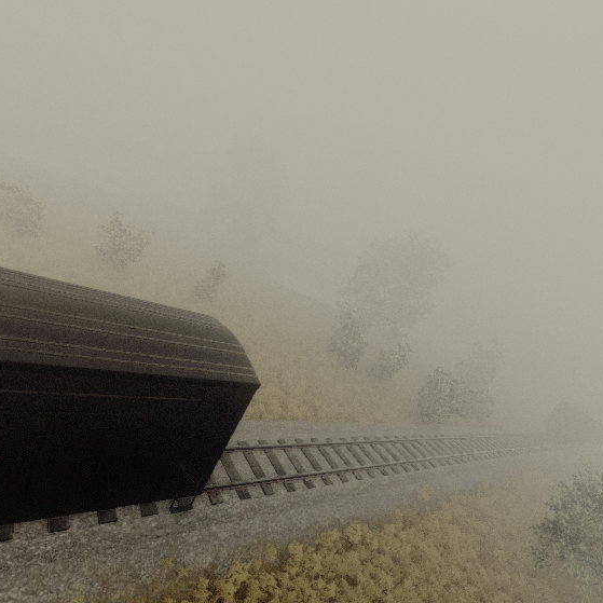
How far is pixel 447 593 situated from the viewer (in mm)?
11983

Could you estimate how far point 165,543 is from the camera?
8758 mm

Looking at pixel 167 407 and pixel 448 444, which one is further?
pixel 448 444

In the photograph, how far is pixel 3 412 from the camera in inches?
214

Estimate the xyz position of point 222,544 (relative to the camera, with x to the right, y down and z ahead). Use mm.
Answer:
(-2216, 6832, 9501)

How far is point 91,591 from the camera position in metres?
7.09

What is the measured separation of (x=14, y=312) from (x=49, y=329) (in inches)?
23.9

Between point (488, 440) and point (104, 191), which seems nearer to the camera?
point (488, 440)

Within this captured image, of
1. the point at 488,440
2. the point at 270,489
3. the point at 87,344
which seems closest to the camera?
the point at 87,344

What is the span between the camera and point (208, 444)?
8364mm

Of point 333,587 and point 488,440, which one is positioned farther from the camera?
point 488,440

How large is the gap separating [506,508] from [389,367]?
38.8 ft

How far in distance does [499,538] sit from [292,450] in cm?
1141

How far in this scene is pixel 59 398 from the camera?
580cm

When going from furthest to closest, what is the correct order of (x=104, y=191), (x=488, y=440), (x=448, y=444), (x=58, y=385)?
(x=104, y=191)
(x=488, y=440)
(x=448, y=444)
(x=58, y=385)

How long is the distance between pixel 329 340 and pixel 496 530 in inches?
821

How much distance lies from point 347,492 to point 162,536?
25.8 ft

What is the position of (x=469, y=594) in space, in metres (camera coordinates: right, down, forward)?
(6.41, 11.21, 12.96)

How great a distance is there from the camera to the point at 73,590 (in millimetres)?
6995
